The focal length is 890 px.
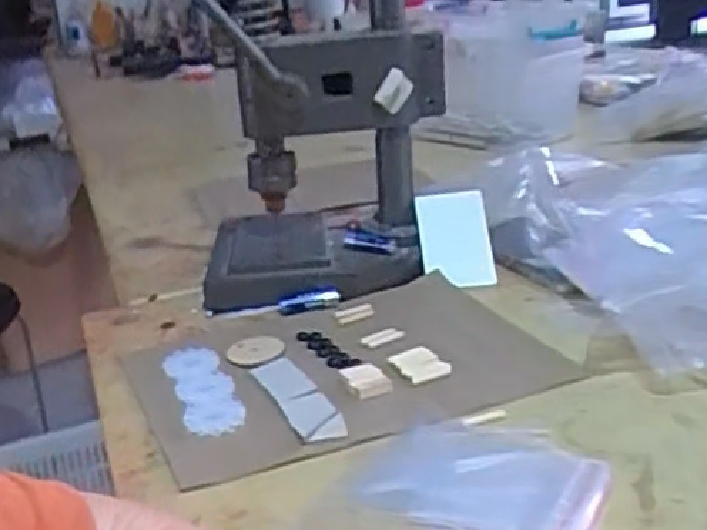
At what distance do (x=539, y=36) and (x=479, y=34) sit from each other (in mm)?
89

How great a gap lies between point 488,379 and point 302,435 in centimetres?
13.6

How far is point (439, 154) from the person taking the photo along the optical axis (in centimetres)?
121.8

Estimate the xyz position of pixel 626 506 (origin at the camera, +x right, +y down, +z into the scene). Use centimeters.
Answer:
(14.1, 12.5, 47.4)

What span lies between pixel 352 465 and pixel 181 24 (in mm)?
1844

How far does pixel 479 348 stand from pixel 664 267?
0.460 ft

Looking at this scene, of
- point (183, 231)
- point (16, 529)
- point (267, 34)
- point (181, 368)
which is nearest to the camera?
point (16, 529)

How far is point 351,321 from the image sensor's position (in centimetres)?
70.7

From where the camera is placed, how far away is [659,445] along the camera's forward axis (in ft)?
1.715

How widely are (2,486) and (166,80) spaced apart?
1926 millimetres

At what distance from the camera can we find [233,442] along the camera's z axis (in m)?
0.547

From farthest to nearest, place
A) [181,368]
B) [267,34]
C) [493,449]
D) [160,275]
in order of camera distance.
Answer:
[160,275] → [267,34] → [181,368] → [493,449]

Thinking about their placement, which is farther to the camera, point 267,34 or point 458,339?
point 267,34

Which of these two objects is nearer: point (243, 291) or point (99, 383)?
point (99, 383)

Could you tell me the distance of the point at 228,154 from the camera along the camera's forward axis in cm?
122.2

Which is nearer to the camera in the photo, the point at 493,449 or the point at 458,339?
the point at 493,449

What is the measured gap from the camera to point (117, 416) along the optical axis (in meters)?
0.587

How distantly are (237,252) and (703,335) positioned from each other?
15.37 inches

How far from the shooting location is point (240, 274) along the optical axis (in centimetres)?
75.8

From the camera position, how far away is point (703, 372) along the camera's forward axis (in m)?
0.585

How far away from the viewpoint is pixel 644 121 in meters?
1.262

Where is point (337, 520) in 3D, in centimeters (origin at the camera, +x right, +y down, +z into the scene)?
(-0.9, 13.7, 47.9)

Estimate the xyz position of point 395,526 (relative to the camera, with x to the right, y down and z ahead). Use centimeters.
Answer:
(2.1, 13.5, 46.3)
